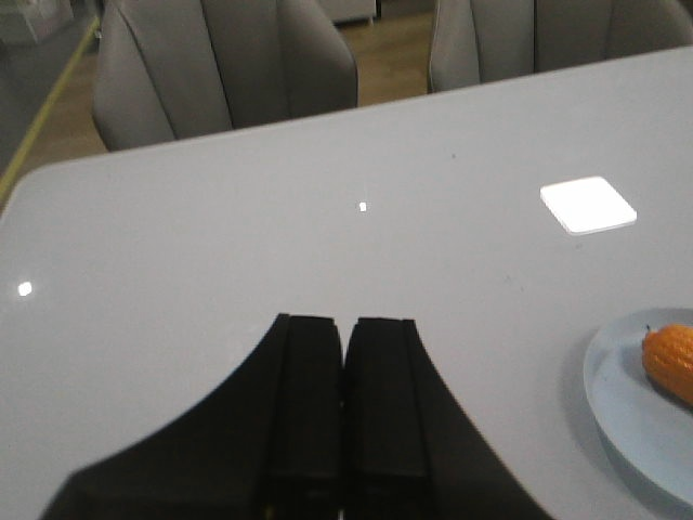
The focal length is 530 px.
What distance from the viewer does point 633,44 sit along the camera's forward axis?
967mm

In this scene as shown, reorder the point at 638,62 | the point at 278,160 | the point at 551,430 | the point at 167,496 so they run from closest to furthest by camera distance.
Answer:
the point at 167,496 < the point at 551,430 < the point at 278,160 < the point at 638,62

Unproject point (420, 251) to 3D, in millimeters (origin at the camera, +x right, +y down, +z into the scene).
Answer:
(80, 17, 581)

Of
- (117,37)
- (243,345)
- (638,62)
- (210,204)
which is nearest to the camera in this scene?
(243,345)

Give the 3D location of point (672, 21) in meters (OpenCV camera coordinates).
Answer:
(0.558, -0.368, 0.916)

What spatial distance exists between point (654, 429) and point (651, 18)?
80.6cm

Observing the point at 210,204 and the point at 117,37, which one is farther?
the point at 117,37

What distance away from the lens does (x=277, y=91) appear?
1.06m

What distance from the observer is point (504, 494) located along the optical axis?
0.224 ft

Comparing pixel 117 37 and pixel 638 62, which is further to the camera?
pixel 117 37

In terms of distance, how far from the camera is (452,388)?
0.45m

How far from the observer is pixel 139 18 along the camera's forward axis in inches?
37.36

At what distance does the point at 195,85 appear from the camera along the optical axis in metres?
1.03

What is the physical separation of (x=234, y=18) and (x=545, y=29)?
0.59m

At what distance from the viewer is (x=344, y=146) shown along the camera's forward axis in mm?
758

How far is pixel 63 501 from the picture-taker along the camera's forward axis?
0.06 meters

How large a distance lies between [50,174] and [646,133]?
830mm

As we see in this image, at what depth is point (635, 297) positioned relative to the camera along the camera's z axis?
0.50 meters

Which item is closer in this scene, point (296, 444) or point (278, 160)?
point (296, 444)

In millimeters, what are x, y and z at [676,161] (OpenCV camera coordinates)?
(403, -91, 657)

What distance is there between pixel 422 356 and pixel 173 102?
3.343 ft

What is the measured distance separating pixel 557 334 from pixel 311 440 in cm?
45.2

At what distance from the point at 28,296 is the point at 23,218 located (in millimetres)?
162
